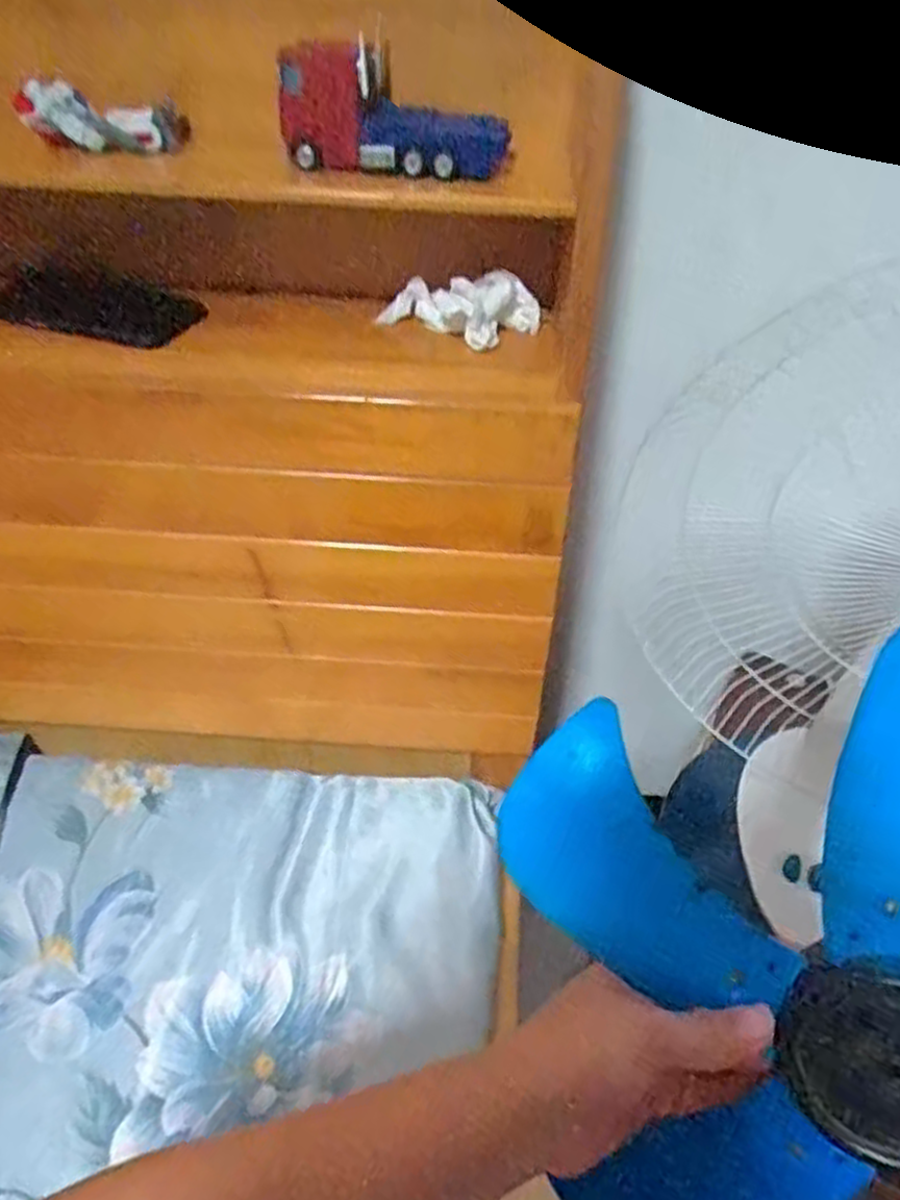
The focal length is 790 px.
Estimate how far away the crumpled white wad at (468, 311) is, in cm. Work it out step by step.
Opposite edges: (376, 321), (540, 306)
Actual size ≈ 12.9 cm
Size in the image = √((540 − 376)² + (321 − 306)²) = 165 px
Depth = focal length × actual size / size in the image = 790 × 12.9 / 165 = 61.8 cm
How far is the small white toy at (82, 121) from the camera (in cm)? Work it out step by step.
Opposite edges: (13, 103), (188, 140)
Actual size ≈ 12.9 cm
Size in the image = √((188 − 13)² + (140 − 103)²) = 179 px
Depth = focal length × actual size / size in the image = 790 × 12.9 / 179 = 56.9 cm
